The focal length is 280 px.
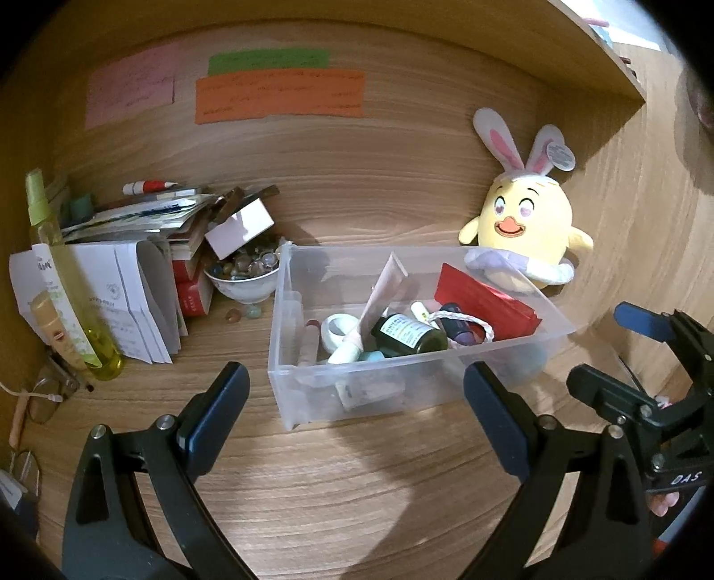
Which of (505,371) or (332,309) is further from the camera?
(332,309)

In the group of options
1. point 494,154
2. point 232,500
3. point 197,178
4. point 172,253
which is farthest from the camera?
point 494,154

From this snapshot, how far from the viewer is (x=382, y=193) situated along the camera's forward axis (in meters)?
0.37

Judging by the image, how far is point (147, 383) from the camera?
20.0 centimetres

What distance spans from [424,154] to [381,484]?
388 mm

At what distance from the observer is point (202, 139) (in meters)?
0.26

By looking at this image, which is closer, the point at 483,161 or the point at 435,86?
the point at 435,86

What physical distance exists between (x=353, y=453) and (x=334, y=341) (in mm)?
98

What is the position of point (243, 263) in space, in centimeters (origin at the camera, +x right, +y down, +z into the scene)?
(-11.9, -2.6, 27.1)

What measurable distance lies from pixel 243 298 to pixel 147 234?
13.4cm

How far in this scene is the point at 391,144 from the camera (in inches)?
13.04

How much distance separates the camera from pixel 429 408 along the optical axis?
214 mm

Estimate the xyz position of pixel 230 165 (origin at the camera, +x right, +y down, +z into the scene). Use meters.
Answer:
(-0.156, -0.152, 0.289)

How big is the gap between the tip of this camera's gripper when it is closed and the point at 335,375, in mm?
33

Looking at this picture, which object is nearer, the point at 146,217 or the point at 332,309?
the point at 146,217

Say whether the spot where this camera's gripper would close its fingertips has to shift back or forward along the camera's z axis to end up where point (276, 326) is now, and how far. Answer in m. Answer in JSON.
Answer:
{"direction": "forward", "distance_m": 0.046}

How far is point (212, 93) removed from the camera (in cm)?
23.0

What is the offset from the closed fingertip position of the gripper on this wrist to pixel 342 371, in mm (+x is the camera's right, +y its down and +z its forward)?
(-8, 14, 25)

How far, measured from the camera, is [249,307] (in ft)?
0.96

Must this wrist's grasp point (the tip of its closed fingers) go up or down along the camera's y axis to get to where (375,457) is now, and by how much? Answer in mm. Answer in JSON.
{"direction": "down", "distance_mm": 91}

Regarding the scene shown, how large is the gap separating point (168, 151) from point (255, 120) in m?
0.12

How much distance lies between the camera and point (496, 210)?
0.34 m

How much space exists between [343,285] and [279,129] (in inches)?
8.17

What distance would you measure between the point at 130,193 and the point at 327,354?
0.32m

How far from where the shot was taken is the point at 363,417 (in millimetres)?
205

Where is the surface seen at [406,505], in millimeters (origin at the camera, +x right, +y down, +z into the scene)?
(34, 149, 143)

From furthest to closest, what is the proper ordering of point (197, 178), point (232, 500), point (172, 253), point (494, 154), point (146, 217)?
point (494, 154) → point (197, 178) → point (172, 253) → point (146, 217) → point (232, 500)
